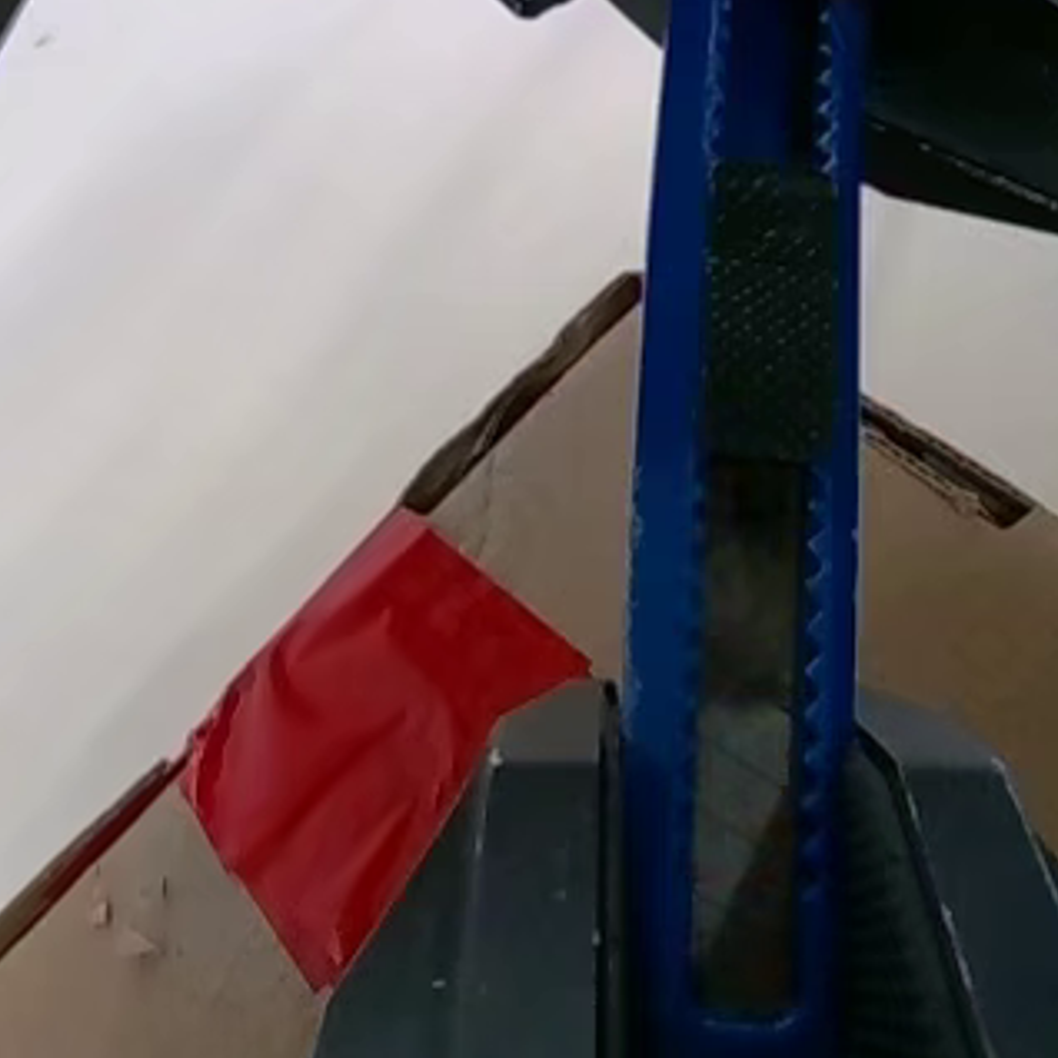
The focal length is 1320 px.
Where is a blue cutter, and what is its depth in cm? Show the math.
Location: (740, 540)
Edge pixels: (629, 556), (855, 564)
Apparent size = sqrt((855 - 629)^2 + (564 - 556)^2) = 226 px
Real size ≈ 1.5 cm
Distance = focal length * real size / apparent size = 1320 * 1.5 / 226 = 8.8 cm
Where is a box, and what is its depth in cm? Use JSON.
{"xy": [1033, 637], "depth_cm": 13.9}
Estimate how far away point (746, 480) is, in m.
0.088
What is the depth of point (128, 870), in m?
0.179
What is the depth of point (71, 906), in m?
0.181
